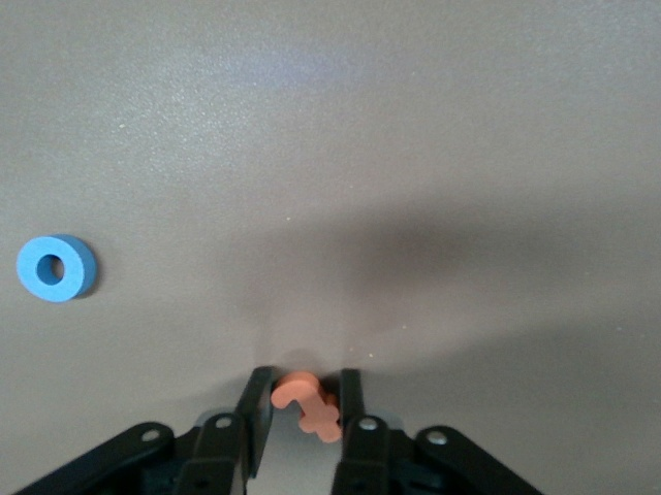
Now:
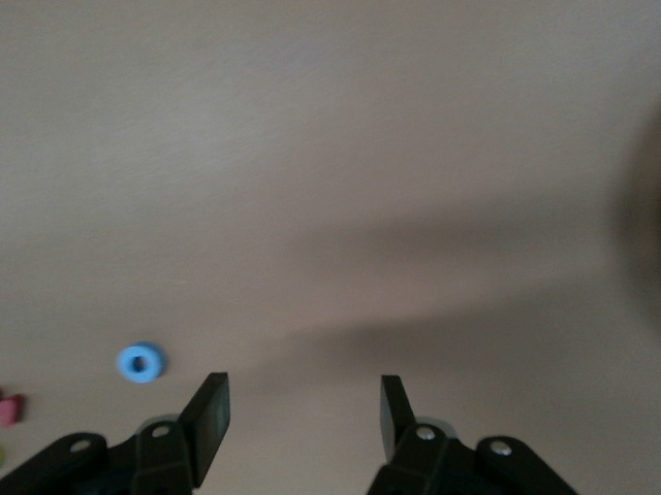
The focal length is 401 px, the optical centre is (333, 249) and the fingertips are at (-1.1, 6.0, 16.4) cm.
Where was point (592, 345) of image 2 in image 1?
out of view
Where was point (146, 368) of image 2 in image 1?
[62, 279]
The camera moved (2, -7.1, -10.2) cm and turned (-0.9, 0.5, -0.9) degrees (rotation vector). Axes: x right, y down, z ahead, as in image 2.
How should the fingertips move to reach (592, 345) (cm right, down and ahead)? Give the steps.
In image 1: out of view, so can't triangulate
Depth by eye ≈ 23.9 cm
Right of the camera ≈ 15.6 cm
Down from the camera ≈ 5.9 cm
From the fingertips = (right, down, depth) - fingertips = (15.6, 5.9, 23.9) - (-1.1, 6.0, 16.4) = (16.7, -0.1, 7.5) cm
Between the fingers? no
